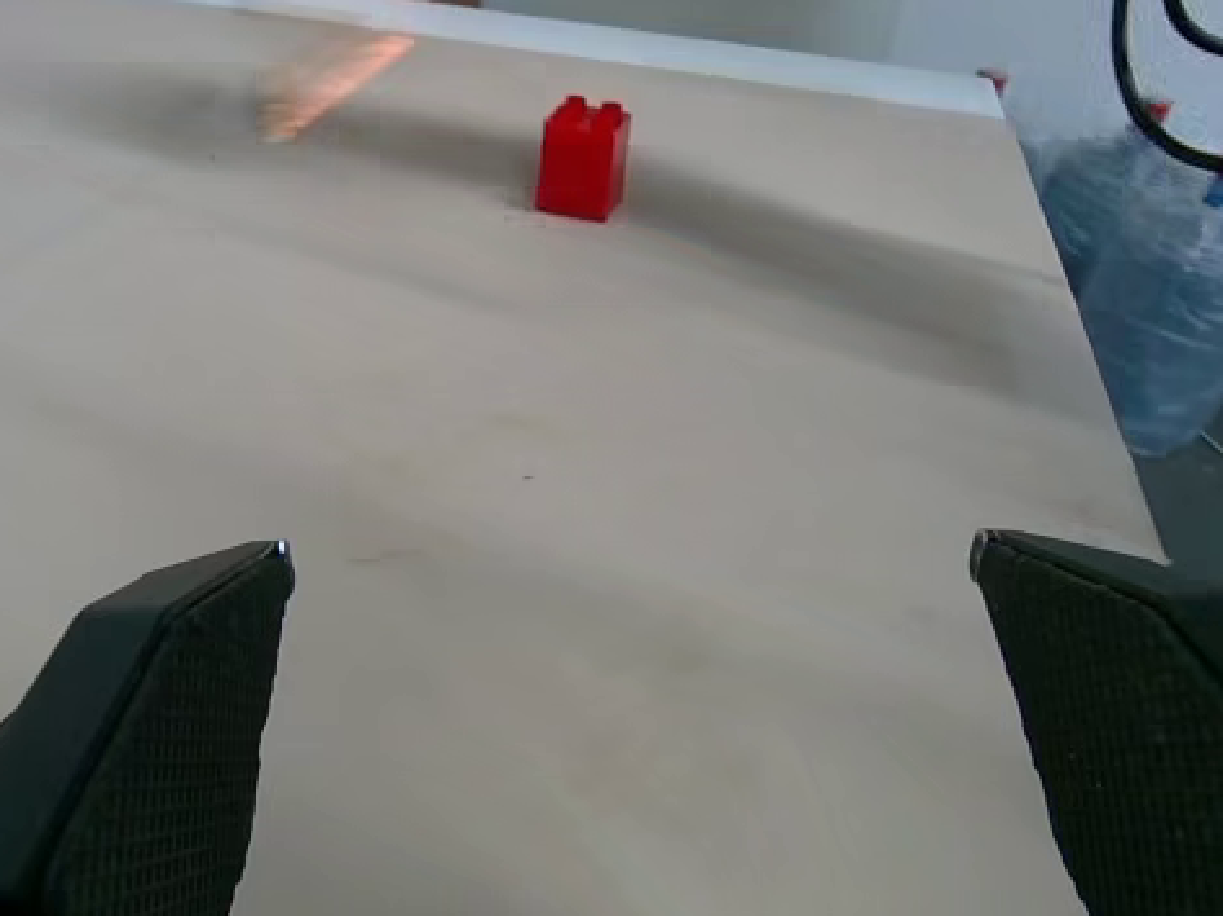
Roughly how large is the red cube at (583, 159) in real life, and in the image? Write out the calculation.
True span: about 4.8 cm
Edge pixels: (576, 219), (590, 104)
Span in pixels = sqrt((590 - 576)^2 + (219 - 104)^2) = 116 px
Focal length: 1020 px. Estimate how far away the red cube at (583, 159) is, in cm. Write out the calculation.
Depth = focal length * true span / span in pixels = 1020 * 4.8 / 116 = 42.2 cm
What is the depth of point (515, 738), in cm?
22.1
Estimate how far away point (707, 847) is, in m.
0.20
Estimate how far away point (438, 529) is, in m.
0.27
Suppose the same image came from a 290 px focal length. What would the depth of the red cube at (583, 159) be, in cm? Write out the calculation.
Depth = focal length * true span / span in pixels = 290 * 4.8 / 116 = 12.0 cm
